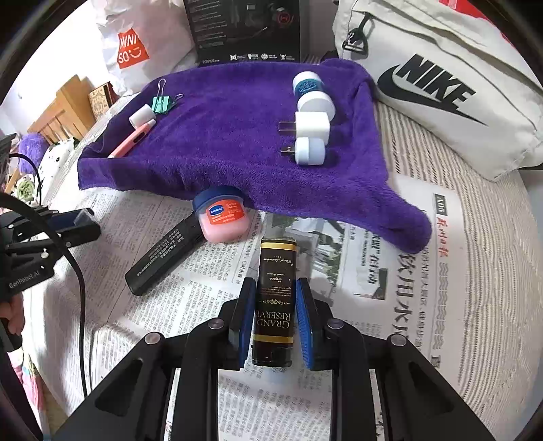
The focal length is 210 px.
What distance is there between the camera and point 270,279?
116mm

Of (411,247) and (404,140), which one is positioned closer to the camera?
(411,247)

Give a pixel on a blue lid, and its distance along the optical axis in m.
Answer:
[216, 192], 0.136 m

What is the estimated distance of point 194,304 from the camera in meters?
0.13

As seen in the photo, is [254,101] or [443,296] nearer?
[443,296]

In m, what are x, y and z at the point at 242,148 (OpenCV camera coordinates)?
(-0.032, -0.077, 0.183)

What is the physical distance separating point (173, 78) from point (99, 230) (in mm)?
269

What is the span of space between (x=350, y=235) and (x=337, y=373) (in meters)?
0.11

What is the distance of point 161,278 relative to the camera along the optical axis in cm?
13.8

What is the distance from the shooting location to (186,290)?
13.4 centimetres

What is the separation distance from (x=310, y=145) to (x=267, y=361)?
0.492ft

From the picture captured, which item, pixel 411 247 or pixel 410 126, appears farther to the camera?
pixel 410 126

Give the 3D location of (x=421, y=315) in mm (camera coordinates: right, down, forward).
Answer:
(102, 60, 112)

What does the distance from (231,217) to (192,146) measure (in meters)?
0.11

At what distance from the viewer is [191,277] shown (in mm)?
138

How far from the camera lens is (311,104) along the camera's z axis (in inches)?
6.58

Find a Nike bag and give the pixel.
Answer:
[441,84]

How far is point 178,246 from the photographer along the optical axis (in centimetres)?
13.8

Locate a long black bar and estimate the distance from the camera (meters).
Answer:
(163,253), 0.135 meters

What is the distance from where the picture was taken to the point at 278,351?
10.0cm
